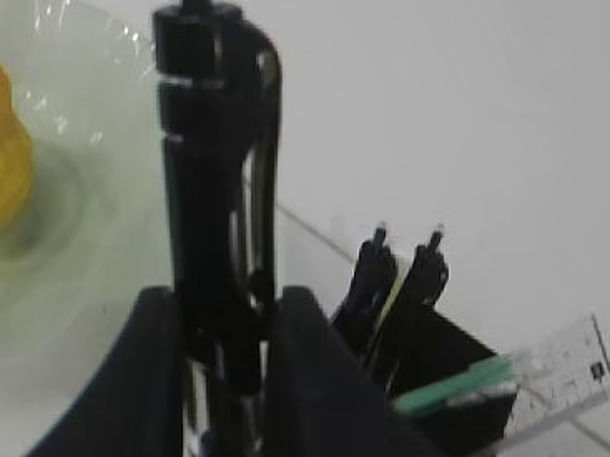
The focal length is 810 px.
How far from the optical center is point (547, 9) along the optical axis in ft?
2.163

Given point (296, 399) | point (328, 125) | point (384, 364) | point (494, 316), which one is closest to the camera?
point (296, 399)

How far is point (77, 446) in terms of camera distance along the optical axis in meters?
0.078

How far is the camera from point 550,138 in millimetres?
578

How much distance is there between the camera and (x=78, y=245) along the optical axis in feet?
1.392

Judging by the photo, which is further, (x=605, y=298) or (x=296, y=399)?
(x=605, y=298)

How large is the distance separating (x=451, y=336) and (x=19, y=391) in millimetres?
195

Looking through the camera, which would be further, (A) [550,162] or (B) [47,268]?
(A) [550,162]

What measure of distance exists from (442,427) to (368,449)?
0.892 ft

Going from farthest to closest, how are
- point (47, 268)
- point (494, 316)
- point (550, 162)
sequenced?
point (550, 162) → point (494, 316) → point (47, 268)

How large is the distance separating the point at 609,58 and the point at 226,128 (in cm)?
60.8

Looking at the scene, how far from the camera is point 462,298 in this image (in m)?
0.482

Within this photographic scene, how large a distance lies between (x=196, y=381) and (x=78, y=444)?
3.8 cm

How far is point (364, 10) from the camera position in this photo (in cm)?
59.8

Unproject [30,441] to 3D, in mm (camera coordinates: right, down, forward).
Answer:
(-122, 94, 367)

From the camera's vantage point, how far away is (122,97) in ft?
1.480

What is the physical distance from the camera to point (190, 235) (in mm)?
107

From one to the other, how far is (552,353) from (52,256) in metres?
0.244

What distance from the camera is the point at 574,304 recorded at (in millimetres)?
503

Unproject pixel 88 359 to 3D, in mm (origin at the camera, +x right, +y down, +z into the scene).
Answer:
(-104, 63, 396)

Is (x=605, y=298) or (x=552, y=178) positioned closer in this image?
(x=605, y=298)

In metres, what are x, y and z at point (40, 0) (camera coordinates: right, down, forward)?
(-0.149, -0.129, 0.442)

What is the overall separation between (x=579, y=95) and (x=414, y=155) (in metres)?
0.159
